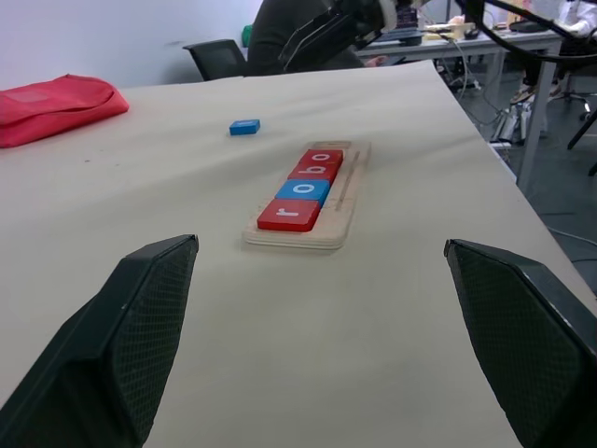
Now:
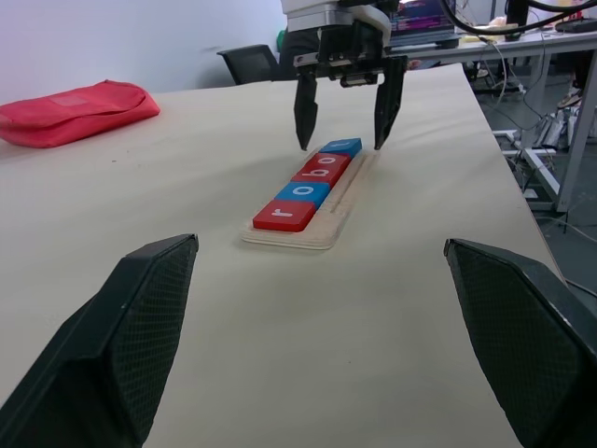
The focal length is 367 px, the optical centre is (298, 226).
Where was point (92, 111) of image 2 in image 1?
[56, 108]
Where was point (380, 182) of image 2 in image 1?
[376, 179]
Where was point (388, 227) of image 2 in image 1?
[394, 224]
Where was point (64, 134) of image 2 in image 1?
[26, 133]
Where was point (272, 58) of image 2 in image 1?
[239, 53]
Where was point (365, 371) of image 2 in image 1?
[404, 372]
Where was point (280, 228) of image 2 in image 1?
[286, 228]
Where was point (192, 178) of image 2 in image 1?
[178, 178]
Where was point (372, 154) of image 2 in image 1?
[365, 150]
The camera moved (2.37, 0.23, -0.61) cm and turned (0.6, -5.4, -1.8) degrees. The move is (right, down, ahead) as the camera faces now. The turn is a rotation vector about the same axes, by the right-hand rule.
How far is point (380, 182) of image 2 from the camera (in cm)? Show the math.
Match in image 1: (376, 179)
Lens distortion: small
With the camera's turn undone = (376, 179) rotated by (-0.6, 5.4, 1.8) degrees = (414, 185)
Shift in x = 414 - 380 = 34 px
Pixels from centre = 414 - 298 = 116 px
Depth = (focal length * move right - pixels from centre * move ahead) / shift = (367 * 2.37 - 116 * (-0.61)) / 34 = (869.79 - (-70.76)) / 34 = 940.55 / 34 = 27.7 cm
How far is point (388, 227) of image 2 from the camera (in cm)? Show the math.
Match in image 1: (394, 224)
Lens distortion: small
With the camera's turn undone = (394, 224) rotated by (-0.6, 5.4, 1.8) degrees = (432, 232)
Shift in x = 432 - 388 = 44 px
Pixels from centre = 432 - 298 = 134 px
Depth = (focal length * move right - pixels from centre * move ahead) / shift = (367 * 2.37 - 134 * (-0.61)) / 44 = (869.79 - (-81.74)) / 44 = 951.53 / 44 = 21.6 cm
